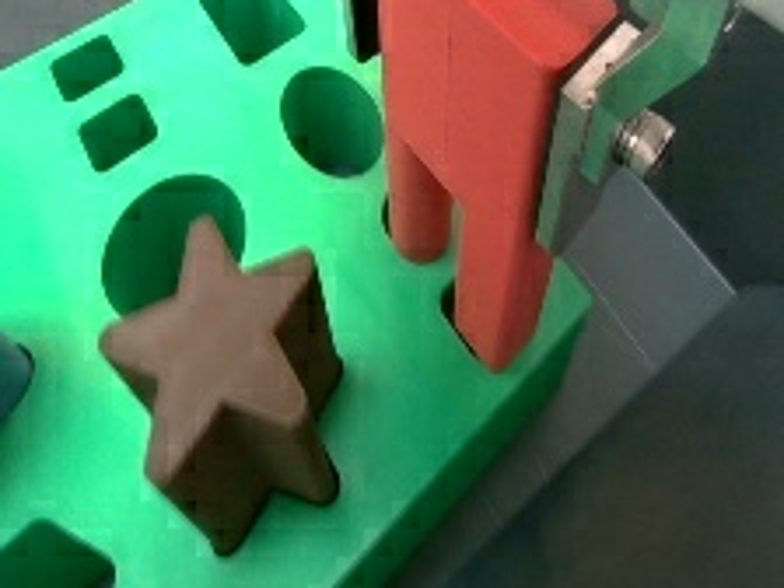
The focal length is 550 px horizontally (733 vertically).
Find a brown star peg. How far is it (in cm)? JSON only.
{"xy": [236, 372], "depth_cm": 12.8}
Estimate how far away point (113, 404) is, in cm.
17.6
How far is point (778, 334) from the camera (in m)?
0.209
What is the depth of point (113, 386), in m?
0.179
